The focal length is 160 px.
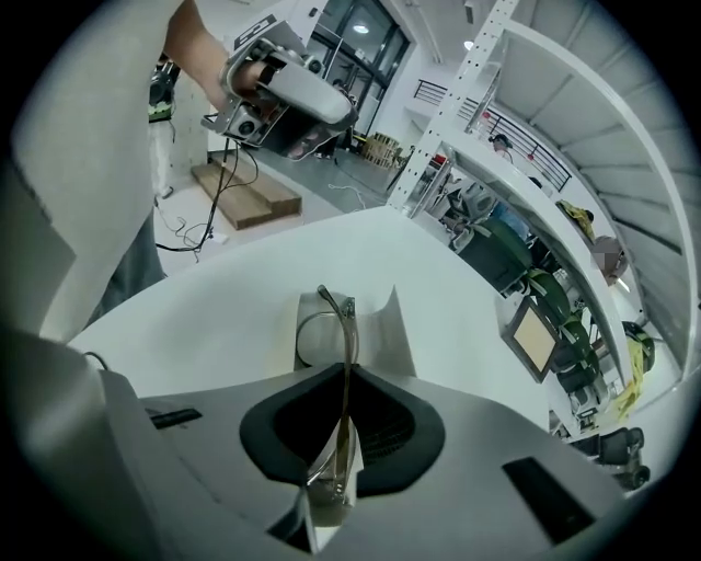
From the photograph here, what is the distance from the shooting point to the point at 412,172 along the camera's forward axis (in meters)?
0.401

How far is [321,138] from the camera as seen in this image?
145mm

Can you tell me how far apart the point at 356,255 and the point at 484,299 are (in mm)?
300

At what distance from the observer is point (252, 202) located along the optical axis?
1.344 metres

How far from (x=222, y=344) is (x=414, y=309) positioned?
21.4 centimetres

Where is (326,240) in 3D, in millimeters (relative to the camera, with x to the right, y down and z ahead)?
(-35, -57, 238)

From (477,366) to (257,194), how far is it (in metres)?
1.834

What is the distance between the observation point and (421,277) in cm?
26.4

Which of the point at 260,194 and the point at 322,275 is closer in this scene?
the point at 322,275

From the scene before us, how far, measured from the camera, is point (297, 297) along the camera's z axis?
0.162m

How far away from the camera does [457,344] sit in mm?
196

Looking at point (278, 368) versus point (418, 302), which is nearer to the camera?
point (278, 368)

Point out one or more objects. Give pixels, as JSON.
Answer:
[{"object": "open pale glasses case", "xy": [385, 329]}]

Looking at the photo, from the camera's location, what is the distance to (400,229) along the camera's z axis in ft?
1.171

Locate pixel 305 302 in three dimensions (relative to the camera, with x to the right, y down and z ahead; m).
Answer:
(-0.046, 0.024, 0.161)

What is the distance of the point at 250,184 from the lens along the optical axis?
1.395m

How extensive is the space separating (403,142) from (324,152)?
3.339 meters
